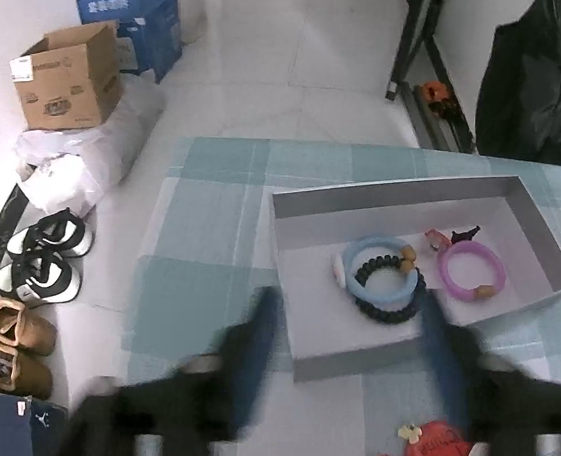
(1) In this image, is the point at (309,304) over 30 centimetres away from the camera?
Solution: no
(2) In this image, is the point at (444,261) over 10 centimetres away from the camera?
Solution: yes
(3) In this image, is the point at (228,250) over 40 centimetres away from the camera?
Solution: no
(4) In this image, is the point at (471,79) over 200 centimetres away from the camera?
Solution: no
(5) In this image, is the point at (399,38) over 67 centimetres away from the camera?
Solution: yes
